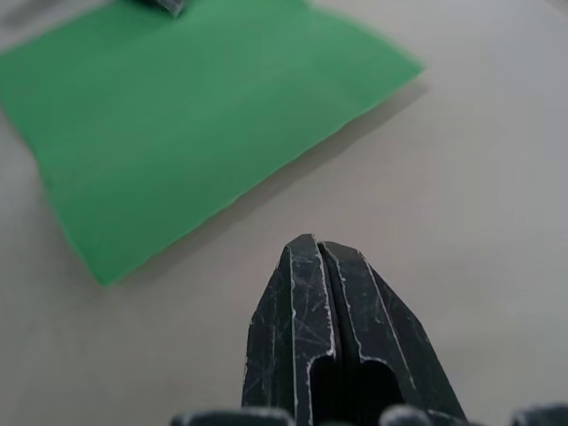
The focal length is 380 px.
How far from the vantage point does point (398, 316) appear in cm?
6.6

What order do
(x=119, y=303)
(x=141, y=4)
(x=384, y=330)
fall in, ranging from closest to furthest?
(x=384, y=330) < (x=119, y=303) < (x=141, y=4)

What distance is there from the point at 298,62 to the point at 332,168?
0.056m

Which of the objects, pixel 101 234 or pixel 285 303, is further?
pixel 101 234

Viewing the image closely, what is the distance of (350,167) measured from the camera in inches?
6.04

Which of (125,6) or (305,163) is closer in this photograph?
(305,163)

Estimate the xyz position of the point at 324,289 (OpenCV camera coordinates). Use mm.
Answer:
(7, 14, 70)

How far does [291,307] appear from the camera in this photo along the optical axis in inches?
2.57

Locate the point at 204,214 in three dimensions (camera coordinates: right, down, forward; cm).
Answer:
(-2.9, 0.1, 14.0)

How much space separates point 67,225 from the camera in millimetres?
144

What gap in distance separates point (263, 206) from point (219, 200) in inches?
0.69

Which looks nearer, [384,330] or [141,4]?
[384,330]

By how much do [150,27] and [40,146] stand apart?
82 mm

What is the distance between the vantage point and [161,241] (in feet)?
0.445

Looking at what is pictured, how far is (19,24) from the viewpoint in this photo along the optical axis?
211mm

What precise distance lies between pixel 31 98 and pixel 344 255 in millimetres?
178

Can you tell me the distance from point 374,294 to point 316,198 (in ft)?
0.271

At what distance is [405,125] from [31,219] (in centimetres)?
15.8

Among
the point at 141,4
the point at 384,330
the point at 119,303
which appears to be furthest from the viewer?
the point at 141,4

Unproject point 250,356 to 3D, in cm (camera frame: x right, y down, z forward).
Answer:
(-0.5, 2.3, 6.3)

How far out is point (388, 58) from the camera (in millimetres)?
171

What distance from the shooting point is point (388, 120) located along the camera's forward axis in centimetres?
16.1

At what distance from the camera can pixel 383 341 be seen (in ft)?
0.198
